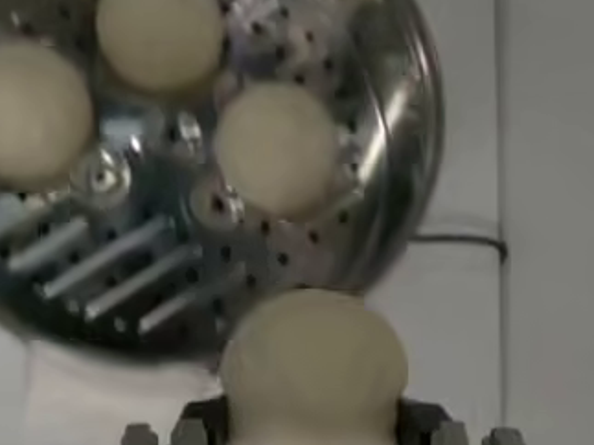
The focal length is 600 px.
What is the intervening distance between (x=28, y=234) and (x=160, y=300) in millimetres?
84

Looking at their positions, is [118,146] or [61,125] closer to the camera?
[61,125]

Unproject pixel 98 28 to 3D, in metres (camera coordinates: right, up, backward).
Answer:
(-0.118, 0.114, -0.362)

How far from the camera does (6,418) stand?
43.7 centimetres

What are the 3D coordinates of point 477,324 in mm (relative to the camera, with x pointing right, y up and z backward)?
(162, -92, -540)

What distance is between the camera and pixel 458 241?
22.07 inches

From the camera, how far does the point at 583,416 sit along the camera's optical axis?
52.6cm

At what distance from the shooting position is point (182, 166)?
37.4 cm

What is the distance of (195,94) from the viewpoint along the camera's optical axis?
388mm

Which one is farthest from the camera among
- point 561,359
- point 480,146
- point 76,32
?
point 480,146

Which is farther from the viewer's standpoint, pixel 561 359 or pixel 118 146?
pixel 561 359

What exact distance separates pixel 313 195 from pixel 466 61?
347mm

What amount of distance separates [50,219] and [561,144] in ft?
1.614

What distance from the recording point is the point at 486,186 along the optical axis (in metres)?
0.594

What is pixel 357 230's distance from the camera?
0.380 m

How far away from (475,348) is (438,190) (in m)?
0.152

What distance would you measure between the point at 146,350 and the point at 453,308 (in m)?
0.303

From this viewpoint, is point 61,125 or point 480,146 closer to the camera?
point 61,125

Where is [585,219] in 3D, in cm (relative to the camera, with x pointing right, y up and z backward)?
(28.0, 0.2, -59.1)

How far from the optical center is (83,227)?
35.0 cm

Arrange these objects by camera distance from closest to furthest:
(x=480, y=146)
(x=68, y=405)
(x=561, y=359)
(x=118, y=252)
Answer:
1. (x=68, y=405)
2. (x=118, y=252)
3. (x=561, y=359)
4. (x=480, y=146)

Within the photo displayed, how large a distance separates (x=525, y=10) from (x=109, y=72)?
18.18 inches

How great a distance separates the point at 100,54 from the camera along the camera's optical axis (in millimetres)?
382
